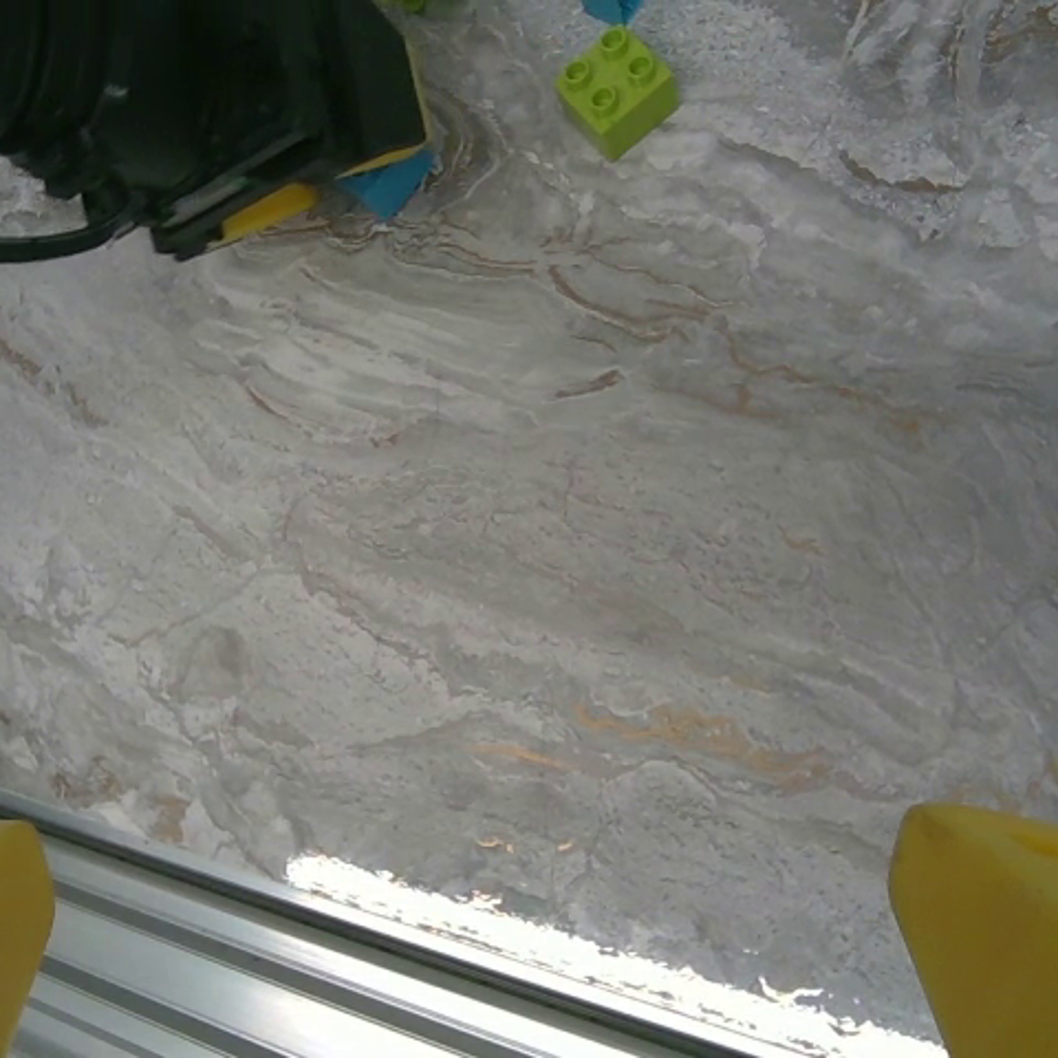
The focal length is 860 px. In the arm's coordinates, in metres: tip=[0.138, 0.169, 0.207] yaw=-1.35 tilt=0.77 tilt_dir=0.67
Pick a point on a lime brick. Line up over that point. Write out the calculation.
Lime brick: pixel (618, 89)
Going straight down, the gripper lands at: (712, 773)
Error right in the picture ≈ -0.009 m
Error up in the picture ≈ 0.234 m
Picture right, in the arm's axes = (cos(yaw), sin(yaw)) = (cos(-1.35), sin(-1.35)) = (0.219, -0.976)
Picture up, in the arm's axes = (-sin(yaw), cos(yaw)) = (0.976, 0.219)
Move = error right × picture right + error up × picture up = -0.009 × (0.219, -0.976) + 0.234 × (0.976, 0.219) = (0.226, 0.060) m
Goal = tip + move = (0.138, 0.169) + (0.226, 0.060) = (0.364, 0.229) m
Length of the move = √(0.226² + 0.060²) = 0.234 m
Lined up already (within 0.02 m)? 0.234 ≥ 0.02, so no
